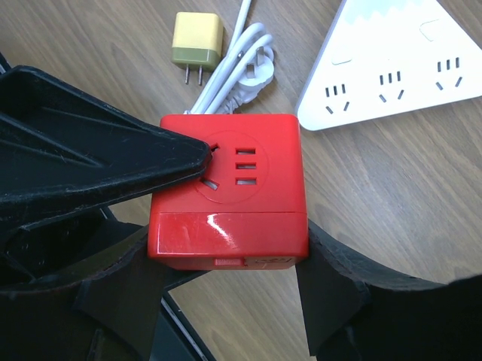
1. Pushing the yellow charger over toward the white triangular power strip: left or right, camera view? Return JSON.
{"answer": "right"}
2. Which sideways nudge to the yellow charger is the risky one with the white triangular power strip nearby, left or right from the camera's view? Return JSON.
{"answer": "right"}
